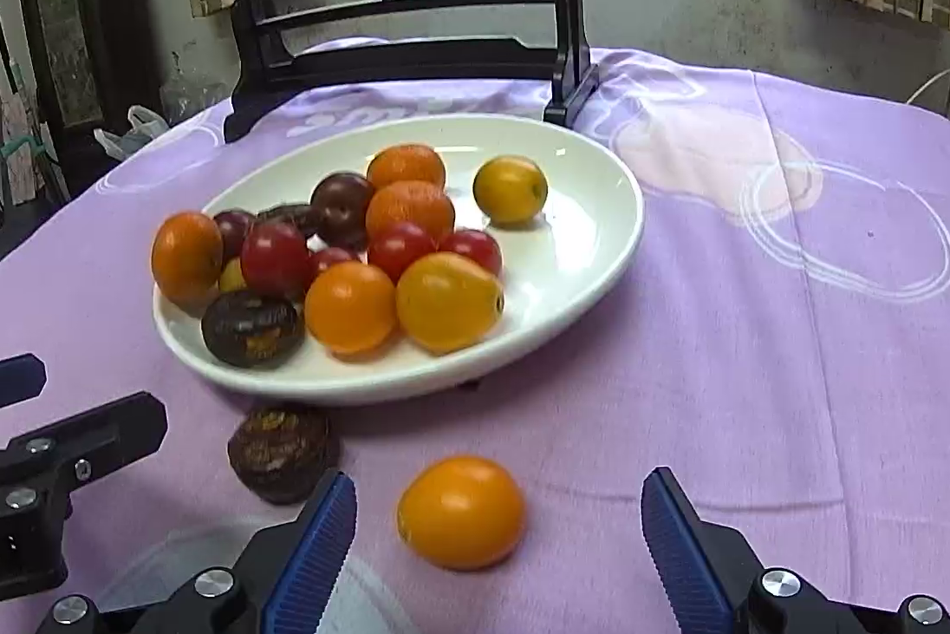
**Question:** For a vector drawn from the dark mangosteen to the orange fruit located at 461,512 in image coordinates, does its horizontal component point right or left?
**Answer:** right

**Question:** Is the orange fruit located at 461,512 the wrong answer to 'which is more to the right in this image, the orange fruit located at 461,512 or the dark mangosteen?'
**Answer:** no

